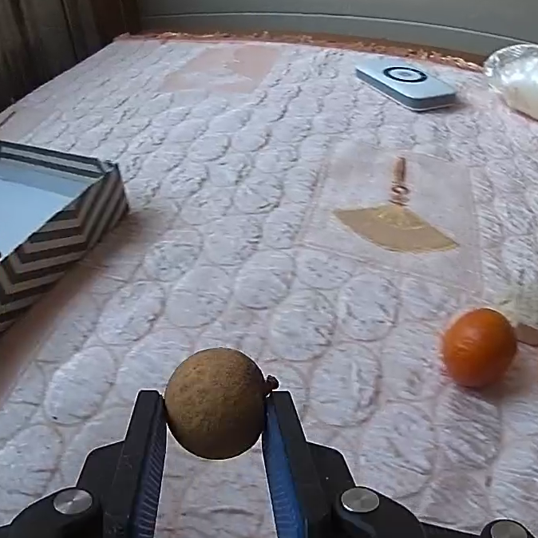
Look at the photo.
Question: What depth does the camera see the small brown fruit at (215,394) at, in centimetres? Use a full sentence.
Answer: The camera is separated from the small brown fruit at (215,394) by 11.2 centimetres.

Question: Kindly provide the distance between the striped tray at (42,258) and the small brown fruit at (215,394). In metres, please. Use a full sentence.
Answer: The distance of the striped tray at (42,258) from the small brown fruit at (215,394) is about 0.171 metres.

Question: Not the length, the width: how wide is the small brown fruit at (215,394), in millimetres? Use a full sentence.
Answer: The breadth of the small brown fruit at (215,394) is about 24 millimetres.

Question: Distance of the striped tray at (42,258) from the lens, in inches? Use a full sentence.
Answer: The camera sees the striped tray at (42,258) at a depth of 9.9 inches.

